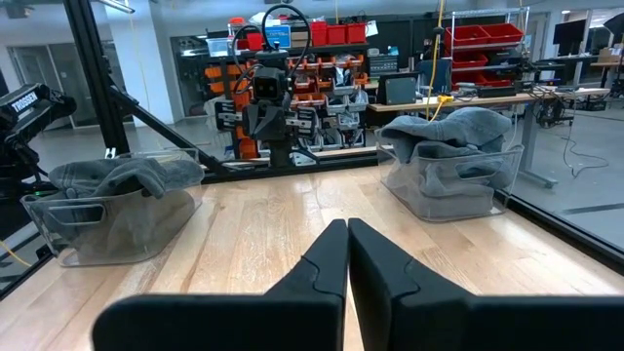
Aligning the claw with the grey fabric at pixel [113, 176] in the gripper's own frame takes 28.1 centimetres left and 9.0 centimetres down.
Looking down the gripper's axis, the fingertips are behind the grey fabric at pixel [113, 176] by 29.2 centimetres.
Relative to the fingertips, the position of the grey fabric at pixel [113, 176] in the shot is higher.
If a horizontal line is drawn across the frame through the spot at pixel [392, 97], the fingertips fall below it.
